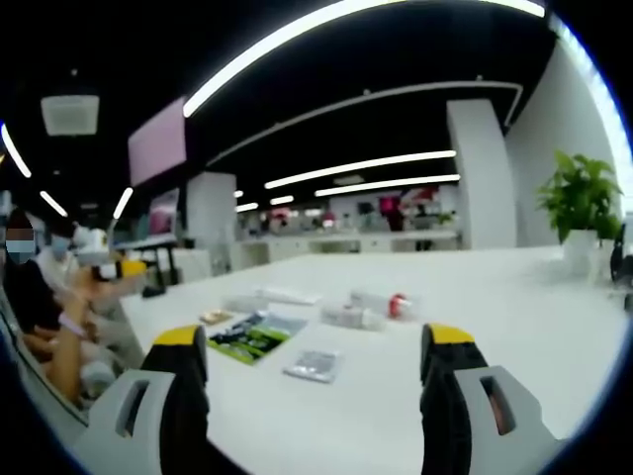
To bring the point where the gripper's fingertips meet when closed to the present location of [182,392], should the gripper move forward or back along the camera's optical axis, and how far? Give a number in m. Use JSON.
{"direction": "back", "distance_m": 0.079}

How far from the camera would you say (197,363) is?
2.74 inches

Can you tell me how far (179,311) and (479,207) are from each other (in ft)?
9.948

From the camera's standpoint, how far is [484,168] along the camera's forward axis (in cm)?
199.3

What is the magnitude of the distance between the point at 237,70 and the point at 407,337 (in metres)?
2.314

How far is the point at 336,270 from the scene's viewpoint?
2.802ft

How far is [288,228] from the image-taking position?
4837 mm

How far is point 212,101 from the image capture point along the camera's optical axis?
237.7 cm

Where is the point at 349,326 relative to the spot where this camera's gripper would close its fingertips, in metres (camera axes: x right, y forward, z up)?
(0.051, 0.224, -0.105)

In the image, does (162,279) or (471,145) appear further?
(471,145)

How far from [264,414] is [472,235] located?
291.3 cm

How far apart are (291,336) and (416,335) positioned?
214mm

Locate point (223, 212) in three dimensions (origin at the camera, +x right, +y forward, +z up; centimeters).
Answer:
(-209.5, 444.7, 55.9)

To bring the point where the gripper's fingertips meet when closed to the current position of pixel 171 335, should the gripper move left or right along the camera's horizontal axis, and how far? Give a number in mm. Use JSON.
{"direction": "left", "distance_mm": 85}

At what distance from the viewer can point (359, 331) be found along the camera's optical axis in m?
0.342

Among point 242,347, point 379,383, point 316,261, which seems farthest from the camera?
point 316,261

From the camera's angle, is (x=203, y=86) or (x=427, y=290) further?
(x=203, y=86)

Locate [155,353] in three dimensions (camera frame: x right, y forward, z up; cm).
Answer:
(-7.3, 6.4, -5.4)

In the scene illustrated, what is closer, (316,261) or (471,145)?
(316,261)

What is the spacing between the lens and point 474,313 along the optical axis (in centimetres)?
32.5

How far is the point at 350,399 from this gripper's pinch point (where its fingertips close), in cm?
12.8

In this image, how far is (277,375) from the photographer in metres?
0.220

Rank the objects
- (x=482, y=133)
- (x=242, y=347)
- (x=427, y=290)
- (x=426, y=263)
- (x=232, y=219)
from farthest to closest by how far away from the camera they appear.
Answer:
(x=232, y=219), (x=482, y=133), (x=426, y=263), (x=427, y=290), (x=242, y=347)

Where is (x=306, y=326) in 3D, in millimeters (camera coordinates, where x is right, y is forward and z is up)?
(-17, 378, -171)

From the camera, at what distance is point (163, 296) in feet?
1.711

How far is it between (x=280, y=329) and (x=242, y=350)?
0.315ft

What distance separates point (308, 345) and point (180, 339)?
0.260 m
